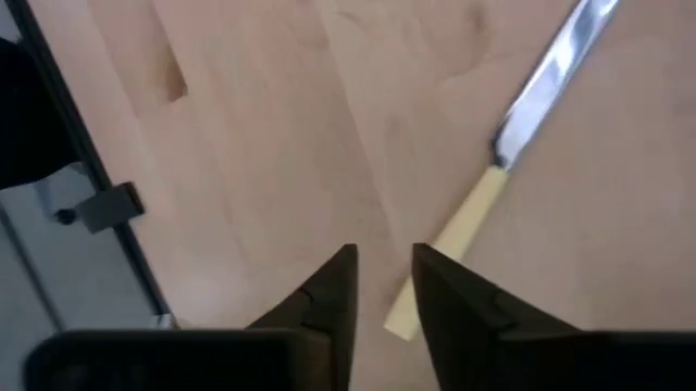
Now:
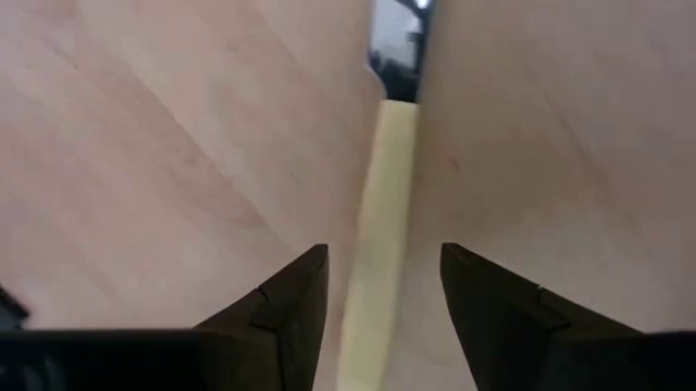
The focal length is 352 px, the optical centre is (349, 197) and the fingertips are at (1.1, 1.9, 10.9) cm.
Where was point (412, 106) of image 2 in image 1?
[506, 172]
